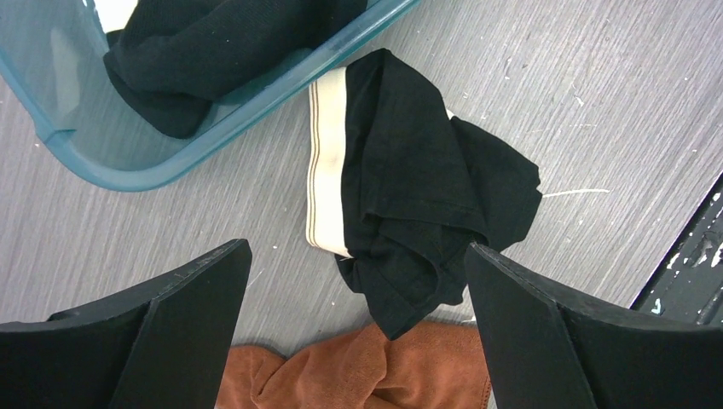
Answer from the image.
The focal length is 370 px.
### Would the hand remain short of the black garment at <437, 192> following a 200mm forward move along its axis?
nope

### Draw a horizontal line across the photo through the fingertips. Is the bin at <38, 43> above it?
yep

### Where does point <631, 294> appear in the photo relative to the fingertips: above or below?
below

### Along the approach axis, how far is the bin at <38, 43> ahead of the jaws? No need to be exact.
around 201mm

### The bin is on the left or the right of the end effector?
left

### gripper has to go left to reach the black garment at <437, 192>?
nope

